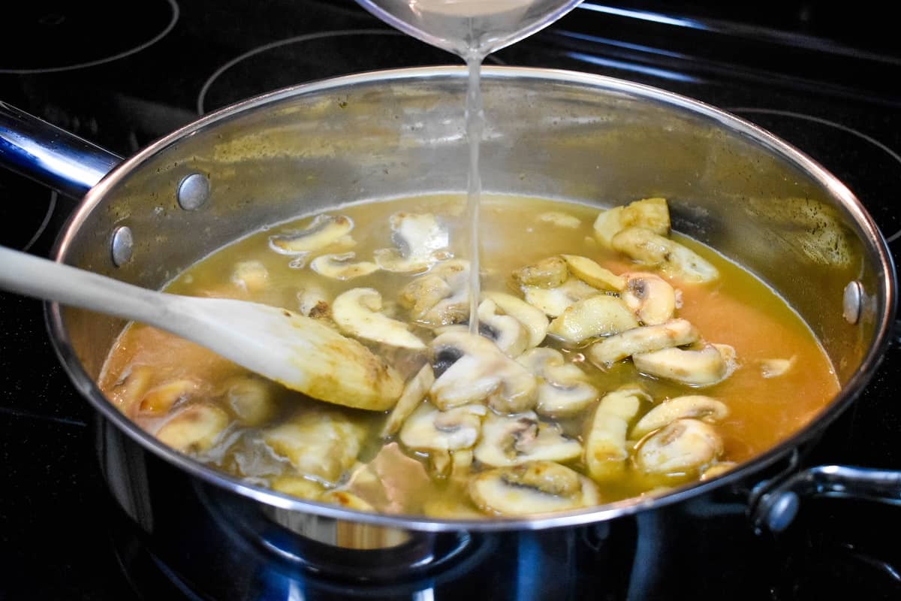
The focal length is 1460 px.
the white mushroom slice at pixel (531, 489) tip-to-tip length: 44 mm
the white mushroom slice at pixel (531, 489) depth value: 507 mm
